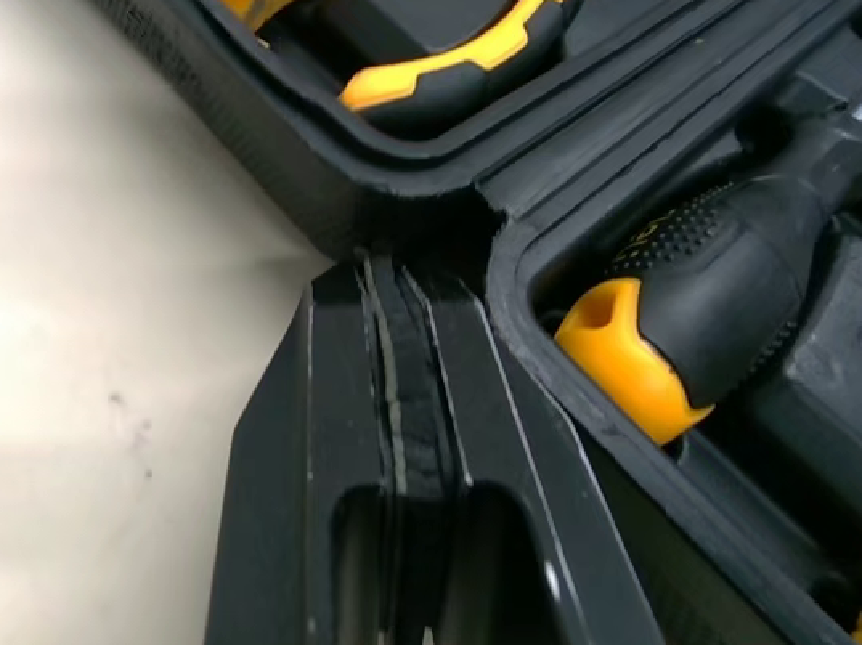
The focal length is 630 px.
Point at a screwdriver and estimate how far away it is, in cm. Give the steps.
Position in the image: (699, 300)
Edges: (693, 199), (798, 314)
Apparent span = √((798 - 693)² + (314 - 199)²) = 156 px
Real span ≈ 2.3 cm
Distance from the camera = focal length × real span / apparent span = 630 × 2.3 / 156 = 9.3 cm
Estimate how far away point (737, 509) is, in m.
0.094
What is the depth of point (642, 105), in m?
0.104
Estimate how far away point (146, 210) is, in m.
0.109
